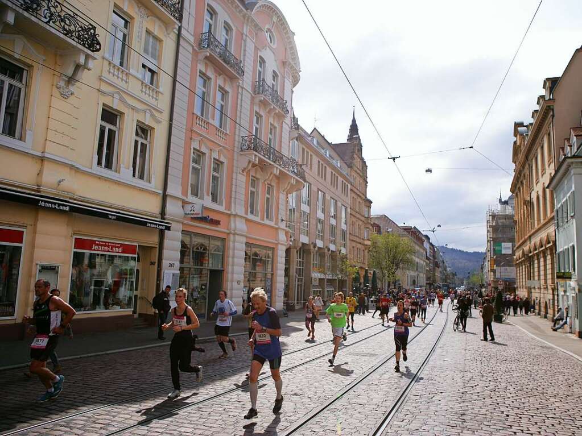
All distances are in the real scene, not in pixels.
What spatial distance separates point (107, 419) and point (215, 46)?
60.9 feet

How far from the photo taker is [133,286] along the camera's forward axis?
1702 centimetres

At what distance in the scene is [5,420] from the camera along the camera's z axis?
5.79 metres

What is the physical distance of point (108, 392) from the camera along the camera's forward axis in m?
7.54

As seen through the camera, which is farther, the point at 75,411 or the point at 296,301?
the point at 296,301

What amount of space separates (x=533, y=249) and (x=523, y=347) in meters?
24.6

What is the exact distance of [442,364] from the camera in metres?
11.7

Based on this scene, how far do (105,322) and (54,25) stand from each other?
935cm

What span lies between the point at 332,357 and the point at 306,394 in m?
3.62

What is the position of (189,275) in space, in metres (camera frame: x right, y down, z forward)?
(-4.52, 2.57, 20.25)

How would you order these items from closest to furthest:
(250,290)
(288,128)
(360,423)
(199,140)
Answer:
(360,423) → (199,140) → (250,290) → (288,128)

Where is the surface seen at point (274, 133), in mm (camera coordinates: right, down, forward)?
(-1037, -5290, 28500)

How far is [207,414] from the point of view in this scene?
6.50 meters

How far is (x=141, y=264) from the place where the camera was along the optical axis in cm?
1780

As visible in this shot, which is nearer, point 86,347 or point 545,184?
point 86,347

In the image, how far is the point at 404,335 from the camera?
1116 centimetres

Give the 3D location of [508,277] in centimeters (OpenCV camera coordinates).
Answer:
(2870, 787, 5975)

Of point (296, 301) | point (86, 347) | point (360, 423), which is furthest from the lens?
point (296, 301)

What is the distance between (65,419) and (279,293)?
22.4 m

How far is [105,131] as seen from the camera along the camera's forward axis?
15.8 meters

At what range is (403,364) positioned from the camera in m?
11.5

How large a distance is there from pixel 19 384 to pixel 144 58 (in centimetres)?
1317

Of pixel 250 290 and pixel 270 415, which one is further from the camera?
pixel 250 290
